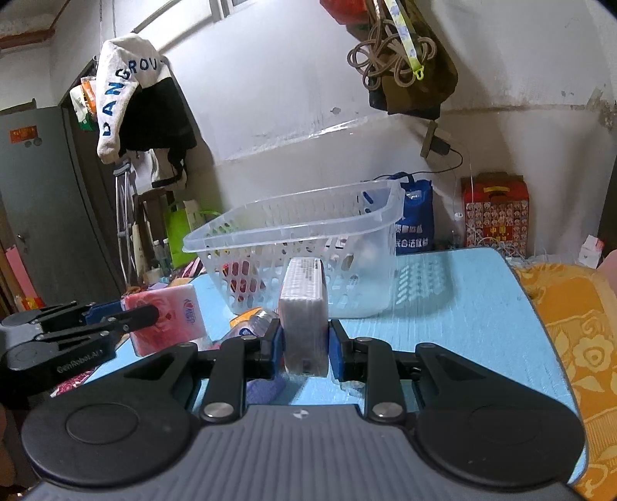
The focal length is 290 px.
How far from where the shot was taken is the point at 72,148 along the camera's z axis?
1807 mm

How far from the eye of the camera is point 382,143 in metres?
0.970

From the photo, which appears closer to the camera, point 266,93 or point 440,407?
point 440,407

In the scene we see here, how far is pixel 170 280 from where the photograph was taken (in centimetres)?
129.8

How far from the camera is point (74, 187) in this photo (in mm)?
1861

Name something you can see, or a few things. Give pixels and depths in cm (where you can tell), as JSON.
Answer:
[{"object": "white tissue pack", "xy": [305, 305], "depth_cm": 11.9}, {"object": "orange packet", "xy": [247, 322]}]

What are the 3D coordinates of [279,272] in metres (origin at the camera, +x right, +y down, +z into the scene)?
(-0.030, 0.016, 0.334)

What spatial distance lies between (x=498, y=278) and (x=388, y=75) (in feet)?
2.104

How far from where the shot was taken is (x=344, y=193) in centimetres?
43.8

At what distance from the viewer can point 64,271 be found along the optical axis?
5.670 ft

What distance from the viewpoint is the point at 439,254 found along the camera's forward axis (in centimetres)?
42.3

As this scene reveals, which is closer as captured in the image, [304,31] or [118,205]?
[304,31]

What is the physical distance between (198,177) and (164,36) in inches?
33.32

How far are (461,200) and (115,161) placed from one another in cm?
135.4

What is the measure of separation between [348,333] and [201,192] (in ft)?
4.131

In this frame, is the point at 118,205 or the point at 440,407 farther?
the point at 118,205

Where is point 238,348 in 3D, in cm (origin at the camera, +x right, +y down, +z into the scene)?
(-2.2, 3.0, 8.9)

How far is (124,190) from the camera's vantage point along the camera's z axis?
150.3 centimetres
